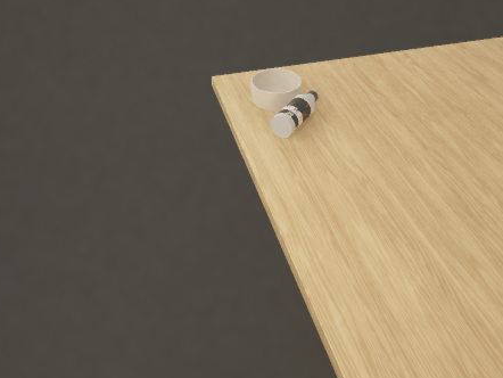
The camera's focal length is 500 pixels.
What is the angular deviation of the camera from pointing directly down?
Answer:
49 degrees.
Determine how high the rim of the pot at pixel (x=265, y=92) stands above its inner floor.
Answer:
46 millimeters.
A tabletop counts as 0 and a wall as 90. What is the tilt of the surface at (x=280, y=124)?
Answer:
89 degrees.
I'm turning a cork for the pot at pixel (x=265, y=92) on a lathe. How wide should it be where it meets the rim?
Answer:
118 millimeters.
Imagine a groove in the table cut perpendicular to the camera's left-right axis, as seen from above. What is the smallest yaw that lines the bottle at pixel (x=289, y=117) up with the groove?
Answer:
32 degrees.
